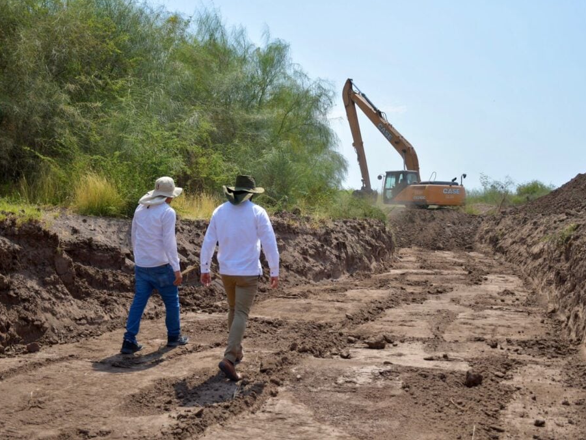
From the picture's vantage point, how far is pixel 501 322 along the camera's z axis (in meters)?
10.0

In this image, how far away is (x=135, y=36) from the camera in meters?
18.0

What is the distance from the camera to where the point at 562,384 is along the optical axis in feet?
22.2

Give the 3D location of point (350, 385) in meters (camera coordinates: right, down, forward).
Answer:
(0.54, 1.56, 6.48)

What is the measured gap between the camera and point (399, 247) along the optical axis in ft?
79.4

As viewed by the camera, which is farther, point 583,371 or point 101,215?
point 101,215

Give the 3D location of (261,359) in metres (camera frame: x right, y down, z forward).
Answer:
(-0.33, 1.49, 7.31)

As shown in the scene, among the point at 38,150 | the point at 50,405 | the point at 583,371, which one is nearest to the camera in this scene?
the point at 50,405

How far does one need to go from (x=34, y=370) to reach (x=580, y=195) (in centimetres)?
2348

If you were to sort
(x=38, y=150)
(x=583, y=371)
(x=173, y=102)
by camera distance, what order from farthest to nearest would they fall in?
(x=173, y=102) → (x=38, y=150) → (x=583, y=371)

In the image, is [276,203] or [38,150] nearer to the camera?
[38,150]

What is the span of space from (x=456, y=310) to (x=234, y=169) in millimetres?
7757

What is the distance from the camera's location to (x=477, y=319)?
10185 mm

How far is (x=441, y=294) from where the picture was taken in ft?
42.5

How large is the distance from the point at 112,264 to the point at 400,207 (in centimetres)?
2364

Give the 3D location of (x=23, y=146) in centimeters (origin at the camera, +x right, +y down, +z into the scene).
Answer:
(-526, -143, 1351)

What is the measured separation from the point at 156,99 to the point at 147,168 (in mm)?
4291

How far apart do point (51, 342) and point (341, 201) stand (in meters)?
13.3

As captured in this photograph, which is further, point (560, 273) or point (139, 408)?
point (560, 273)

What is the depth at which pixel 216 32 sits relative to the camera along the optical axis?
25.6 m

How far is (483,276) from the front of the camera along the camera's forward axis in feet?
51.6

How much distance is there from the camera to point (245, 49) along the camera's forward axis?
25.4 metres

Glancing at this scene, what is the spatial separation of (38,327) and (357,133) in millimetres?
24339
